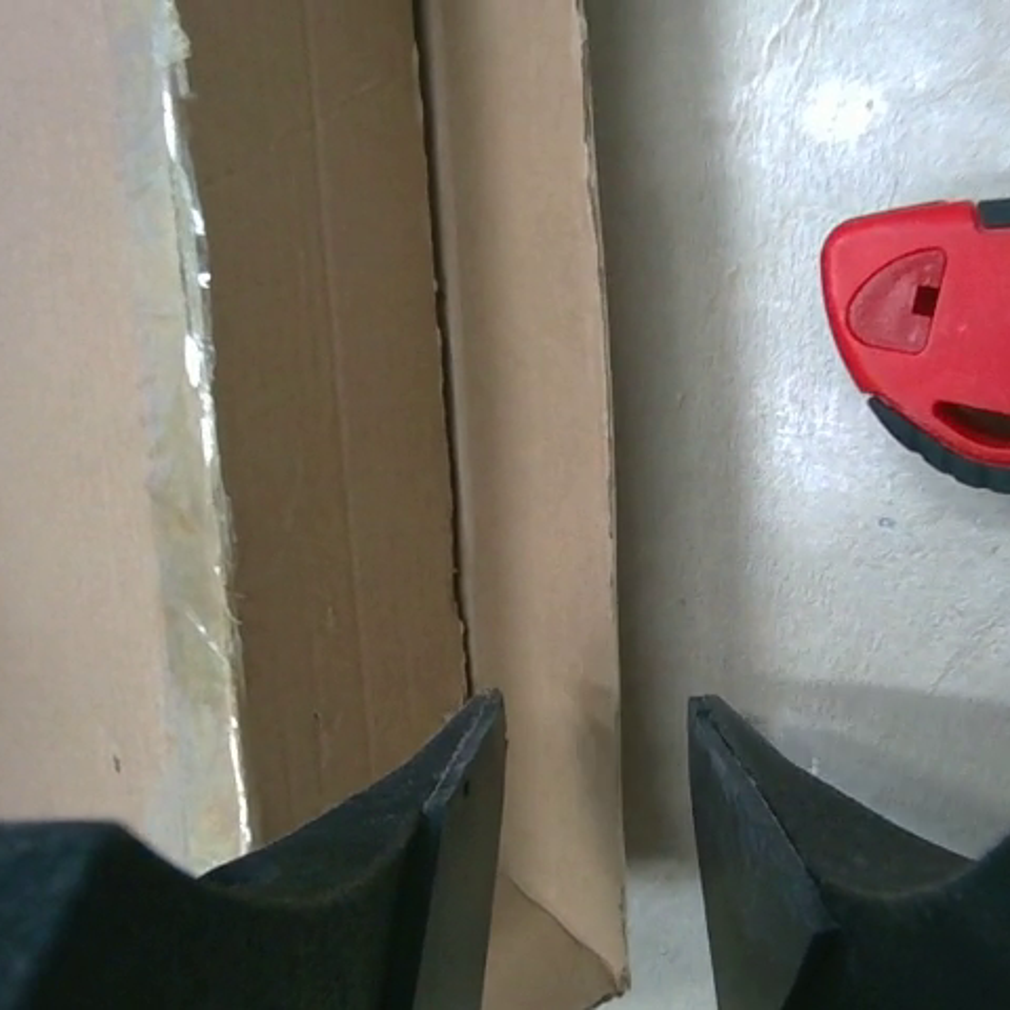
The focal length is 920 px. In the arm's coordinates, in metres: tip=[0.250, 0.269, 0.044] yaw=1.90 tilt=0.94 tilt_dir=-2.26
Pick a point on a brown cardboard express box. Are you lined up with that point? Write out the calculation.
Brown cardboard express box: at (224, 503)
Spot straight below the gripper: (618, 672)
Gap right in the image ≈ -0.048 m
Gap up in the image ≈ 0.028 m
Image right, in the arm's axes = (cos(yaw), sin(yaw)) = (cos(1.90), sin(1.90)) = (-0.323, 0.946)
Image up, in the arm's axes = (-sin(yaw), cos(yaw)) = (-0.946, -0.323)
Move = gap right * image right + gap up * image up = -0.048 * (-0.323, 0.946) + 0.028 * (-0.946, -0.323) = (-0.011, -0.054) m
Goal = tip + move = (0.250, 0.269) + (-0.011, -0.054) = (0.239, 0.215) m
Distance to move = sqrt((-0.011)^2 + (-0.054)^2) = 0.055 m
Lined up (within 0.02 m)? 0.055 >= 0.02, so no
